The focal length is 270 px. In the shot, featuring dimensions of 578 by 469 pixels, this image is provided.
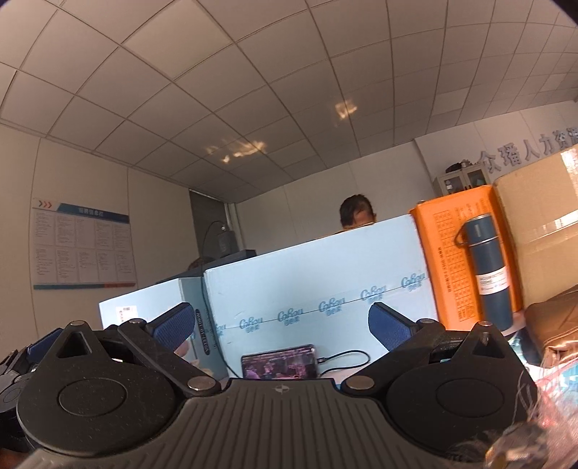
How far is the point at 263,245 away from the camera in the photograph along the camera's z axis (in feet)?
15.092

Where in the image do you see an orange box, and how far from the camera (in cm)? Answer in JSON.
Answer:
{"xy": [444, 260], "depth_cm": 45.3}

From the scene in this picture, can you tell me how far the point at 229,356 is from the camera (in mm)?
542

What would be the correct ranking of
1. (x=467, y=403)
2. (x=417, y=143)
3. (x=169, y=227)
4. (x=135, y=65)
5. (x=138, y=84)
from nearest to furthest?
(x=467, y=403), (x=135, y=65), (x=138, y=84), (x=169, y=227), (x=417, y=143)

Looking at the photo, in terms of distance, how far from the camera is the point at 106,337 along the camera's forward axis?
0.251 feet

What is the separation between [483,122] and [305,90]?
3.278m

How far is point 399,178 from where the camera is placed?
386.4 centimetres

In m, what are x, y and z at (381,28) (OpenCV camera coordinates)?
(0.825, -1.722, 1.567)

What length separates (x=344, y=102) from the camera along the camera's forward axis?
260.6cm

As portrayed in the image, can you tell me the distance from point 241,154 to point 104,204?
5.770 ft

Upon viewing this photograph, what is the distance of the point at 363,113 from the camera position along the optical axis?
2.861 m

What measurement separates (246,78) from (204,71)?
0.375m

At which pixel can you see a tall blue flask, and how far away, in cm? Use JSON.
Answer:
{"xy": [488, 274], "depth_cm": 37.2}

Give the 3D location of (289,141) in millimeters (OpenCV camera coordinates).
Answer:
(124, -1245, 3227)

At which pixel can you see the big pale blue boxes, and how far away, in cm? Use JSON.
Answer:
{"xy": [318, 274], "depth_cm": 52.8}

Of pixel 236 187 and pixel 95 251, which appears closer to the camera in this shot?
pixel 95 251

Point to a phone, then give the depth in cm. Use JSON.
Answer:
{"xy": [279, 363], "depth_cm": 50.0}

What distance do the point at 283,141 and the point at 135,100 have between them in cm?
186.4

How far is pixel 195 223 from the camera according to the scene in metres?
3.736

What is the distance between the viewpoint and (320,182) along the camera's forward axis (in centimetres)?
434.8

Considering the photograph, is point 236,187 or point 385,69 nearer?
point 385,69
